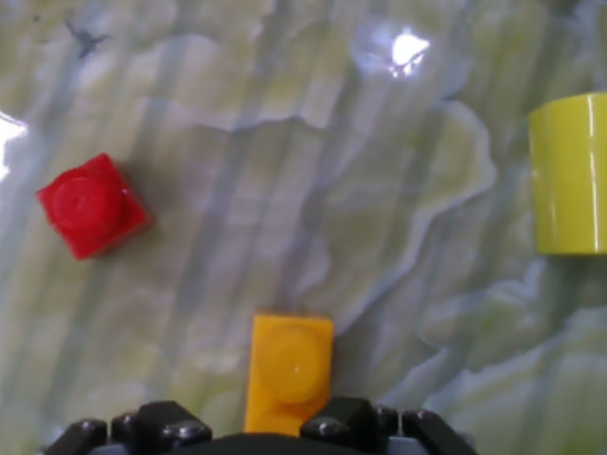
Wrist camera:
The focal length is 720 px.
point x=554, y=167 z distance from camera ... 308 millimeters.
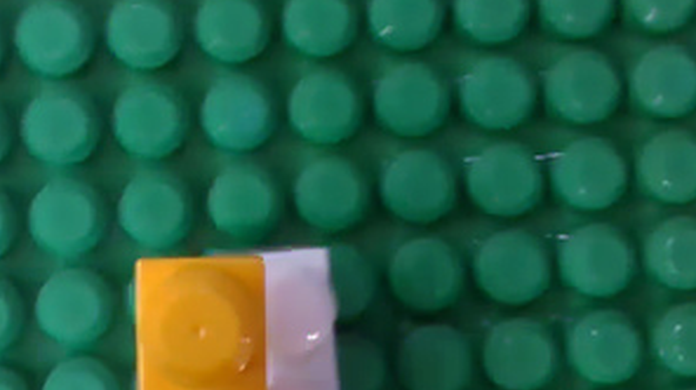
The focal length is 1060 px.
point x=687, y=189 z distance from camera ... 406 millimeters.
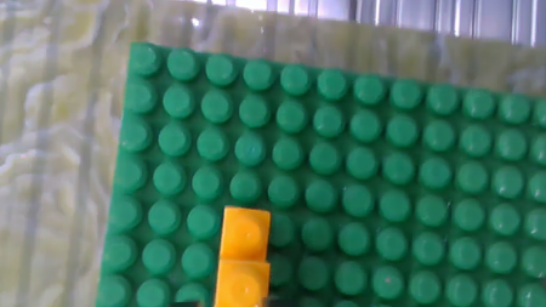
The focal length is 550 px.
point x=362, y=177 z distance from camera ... 464 millimeters.
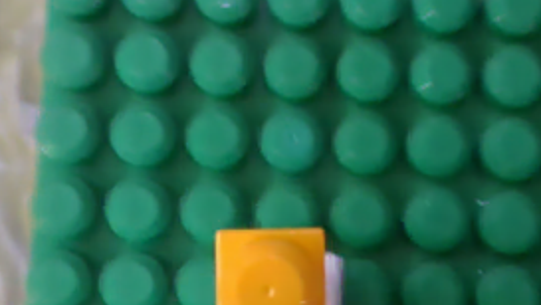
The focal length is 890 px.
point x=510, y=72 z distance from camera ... 380 millimeters.
